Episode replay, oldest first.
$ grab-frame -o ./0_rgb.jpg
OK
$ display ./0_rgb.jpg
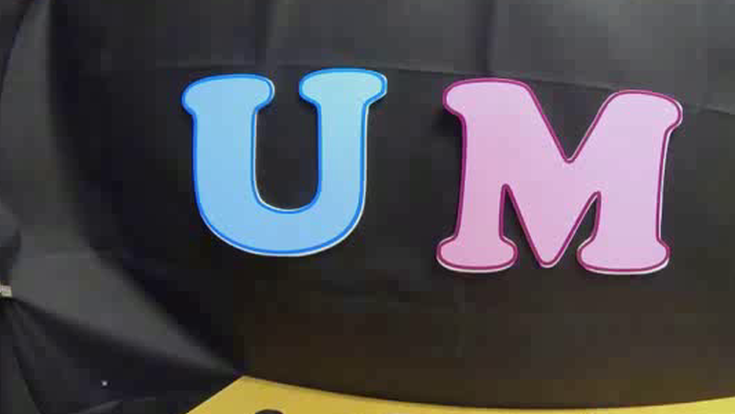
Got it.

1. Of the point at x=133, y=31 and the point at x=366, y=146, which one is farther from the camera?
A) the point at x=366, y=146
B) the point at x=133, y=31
B
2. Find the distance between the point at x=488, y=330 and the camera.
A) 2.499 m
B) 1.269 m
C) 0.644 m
C
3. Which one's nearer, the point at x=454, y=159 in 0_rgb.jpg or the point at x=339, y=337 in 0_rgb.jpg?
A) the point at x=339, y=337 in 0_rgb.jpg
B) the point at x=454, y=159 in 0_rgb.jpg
B
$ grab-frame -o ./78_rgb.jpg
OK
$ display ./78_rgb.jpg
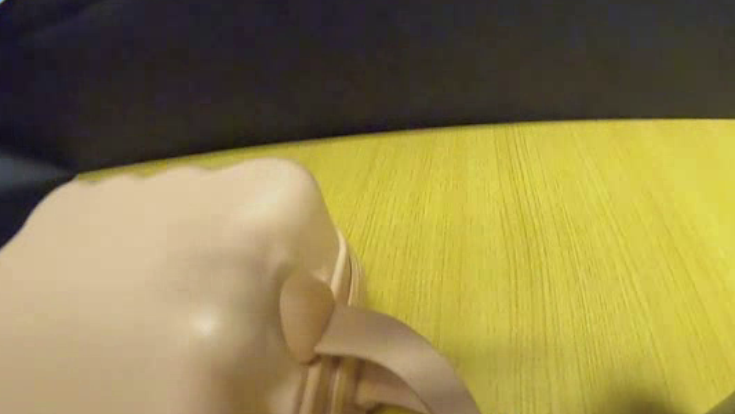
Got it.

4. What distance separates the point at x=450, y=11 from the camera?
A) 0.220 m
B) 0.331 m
B
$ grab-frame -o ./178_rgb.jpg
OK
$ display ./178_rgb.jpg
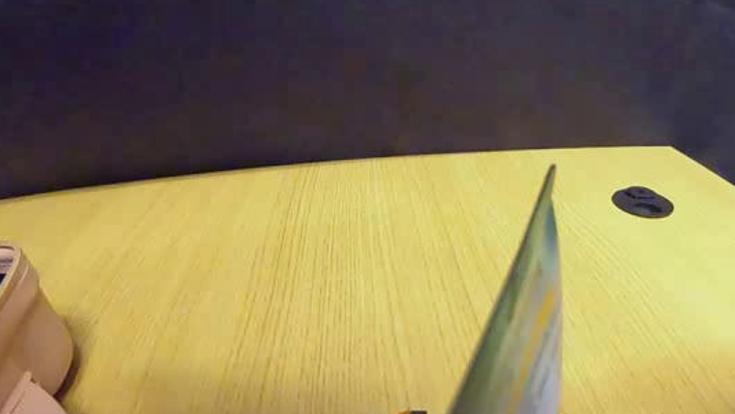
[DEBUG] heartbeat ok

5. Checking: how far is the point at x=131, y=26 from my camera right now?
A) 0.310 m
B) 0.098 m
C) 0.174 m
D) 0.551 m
A
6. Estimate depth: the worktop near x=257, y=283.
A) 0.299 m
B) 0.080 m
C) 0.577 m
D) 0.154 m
A
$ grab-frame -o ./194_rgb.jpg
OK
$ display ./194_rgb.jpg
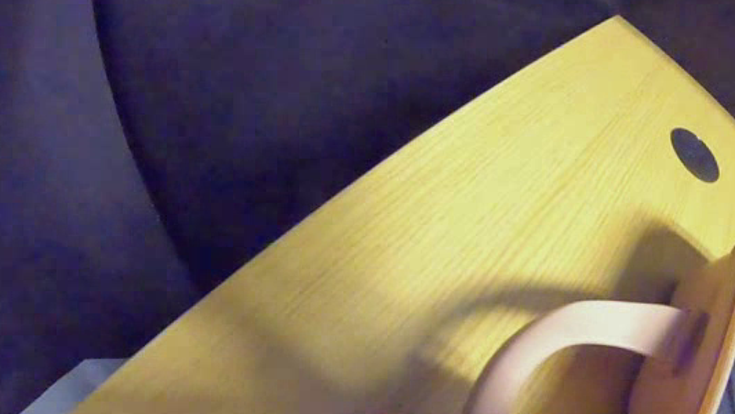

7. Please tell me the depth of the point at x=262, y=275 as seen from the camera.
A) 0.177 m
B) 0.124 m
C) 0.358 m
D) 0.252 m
A
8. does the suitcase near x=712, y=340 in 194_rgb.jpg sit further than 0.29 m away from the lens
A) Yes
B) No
B
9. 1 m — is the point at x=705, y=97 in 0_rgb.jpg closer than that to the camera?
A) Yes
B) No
A
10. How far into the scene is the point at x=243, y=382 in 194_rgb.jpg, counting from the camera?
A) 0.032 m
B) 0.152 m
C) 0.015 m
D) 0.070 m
B
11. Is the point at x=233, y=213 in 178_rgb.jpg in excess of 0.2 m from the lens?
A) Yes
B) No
A
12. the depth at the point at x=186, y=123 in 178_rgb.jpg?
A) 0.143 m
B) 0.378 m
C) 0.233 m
B
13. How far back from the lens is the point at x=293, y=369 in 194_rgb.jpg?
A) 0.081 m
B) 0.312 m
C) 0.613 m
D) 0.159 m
D
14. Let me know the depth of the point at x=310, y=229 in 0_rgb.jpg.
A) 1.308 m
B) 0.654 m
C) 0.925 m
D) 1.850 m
B
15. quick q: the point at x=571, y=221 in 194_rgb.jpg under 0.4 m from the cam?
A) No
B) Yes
B
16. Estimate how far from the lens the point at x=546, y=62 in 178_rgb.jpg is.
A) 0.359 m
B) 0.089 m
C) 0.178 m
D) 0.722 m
A
